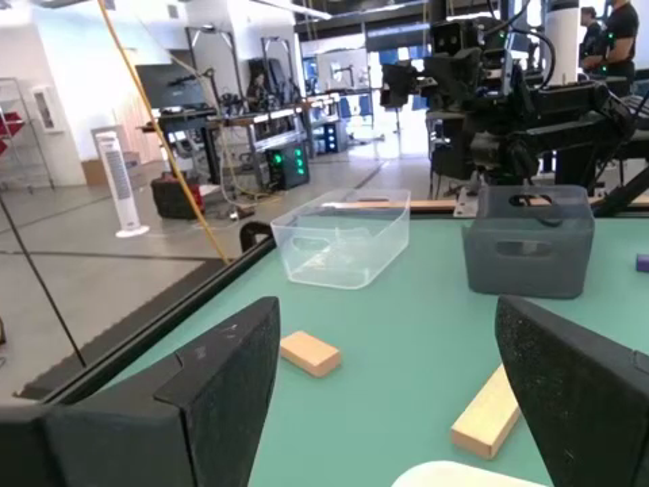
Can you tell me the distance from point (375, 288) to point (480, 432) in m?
0.267

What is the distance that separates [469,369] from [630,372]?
13.20 inches

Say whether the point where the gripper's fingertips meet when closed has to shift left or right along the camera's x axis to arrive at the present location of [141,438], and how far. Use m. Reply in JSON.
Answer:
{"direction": "left", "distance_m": 0.037}

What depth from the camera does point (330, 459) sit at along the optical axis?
1.013 feet

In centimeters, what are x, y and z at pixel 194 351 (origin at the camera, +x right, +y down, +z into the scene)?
(-2.2, 1.9, 7.6)

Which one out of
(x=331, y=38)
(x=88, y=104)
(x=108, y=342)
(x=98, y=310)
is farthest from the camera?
(x=88, y=104)

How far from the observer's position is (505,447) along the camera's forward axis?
29.6cm

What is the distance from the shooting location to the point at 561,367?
7.7 cm

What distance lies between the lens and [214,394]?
0.068 m

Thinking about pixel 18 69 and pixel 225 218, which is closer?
pixel 225 218

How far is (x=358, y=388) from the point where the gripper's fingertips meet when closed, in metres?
0.289

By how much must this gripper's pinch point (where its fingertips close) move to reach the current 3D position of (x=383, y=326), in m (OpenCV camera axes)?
(0.046, 0.068, 0.353)

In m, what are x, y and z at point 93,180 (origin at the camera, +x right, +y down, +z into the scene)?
(-2.845, -0.777, 5.575)

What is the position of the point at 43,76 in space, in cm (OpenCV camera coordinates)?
(-318.8, -190.2, 515.4)

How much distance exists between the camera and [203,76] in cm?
442.5

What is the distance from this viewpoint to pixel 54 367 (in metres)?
2.082

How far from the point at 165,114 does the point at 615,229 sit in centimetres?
431.9

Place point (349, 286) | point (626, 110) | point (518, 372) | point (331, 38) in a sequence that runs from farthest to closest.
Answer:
point (331, 38)
point (626, 110)
point (349, 286)
point (518, 372)

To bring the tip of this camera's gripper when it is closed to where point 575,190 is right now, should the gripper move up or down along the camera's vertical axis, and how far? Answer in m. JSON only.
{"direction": "up", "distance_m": 0.089}

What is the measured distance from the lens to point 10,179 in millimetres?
5653

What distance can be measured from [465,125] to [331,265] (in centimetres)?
30.8

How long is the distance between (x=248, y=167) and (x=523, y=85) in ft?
14.017

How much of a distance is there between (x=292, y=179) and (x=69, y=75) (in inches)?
115.52

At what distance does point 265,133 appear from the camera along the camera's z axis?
4.812 metres

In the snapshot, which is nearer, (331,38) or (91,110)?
(331,38)

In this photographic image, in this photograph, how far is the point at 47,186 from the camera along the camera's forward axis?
577.7 centimetres
